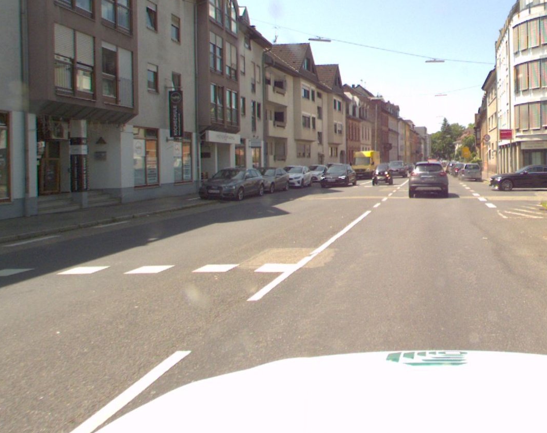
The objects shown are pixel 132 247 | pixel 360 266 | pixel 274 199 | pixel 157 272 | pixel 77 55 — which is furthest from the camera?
pixel 274 199

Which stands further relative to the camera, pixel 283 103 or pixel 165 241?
pixel 283 103

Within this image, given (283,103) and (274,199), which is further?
(283,103)

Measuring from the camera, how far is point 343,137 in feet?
213

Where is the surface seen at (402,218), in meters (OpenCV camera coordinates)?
(3.40, 0.10, 12.98)

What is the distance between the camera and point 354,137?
70.2m

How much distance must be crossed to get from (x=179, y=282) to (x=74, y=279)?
69.0 inches

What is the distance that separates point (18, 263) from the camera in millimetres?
9823

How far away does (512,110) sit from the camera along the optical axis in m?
33.0

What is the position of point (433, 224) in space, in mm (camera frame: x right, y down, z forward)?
(3829, 233, 11642)

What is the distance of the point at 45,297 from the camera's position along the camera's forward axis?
23.0 feet

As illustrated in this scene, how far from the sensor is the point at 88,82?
19574mm

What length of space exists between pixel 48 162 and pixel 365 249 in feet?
50.7

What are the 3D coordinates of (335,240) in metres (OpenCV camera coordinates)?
(1.23, 0.45, 9.77)

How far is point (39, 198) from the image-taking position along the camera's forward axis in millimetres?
19465

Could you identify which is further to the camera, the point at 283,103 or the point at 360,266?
the point at 283,103

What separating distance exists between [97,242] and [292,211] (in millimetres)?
6140

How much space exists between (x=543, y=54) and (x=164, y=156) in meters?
23.2

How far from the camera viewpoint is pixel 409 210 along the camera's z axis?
600 inches

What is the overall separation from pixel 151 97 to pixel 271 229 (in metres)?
14.7

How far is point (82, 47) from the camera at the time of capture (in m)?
19.0

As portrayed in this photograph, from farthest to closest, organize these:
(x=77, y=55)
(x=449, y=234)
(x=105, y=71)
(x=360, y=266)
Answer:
(x=105, y=71) > (x=77, y=55) > (x=449, y=234) > (x=360, y=266)

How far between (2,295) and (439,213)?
34.0 feet
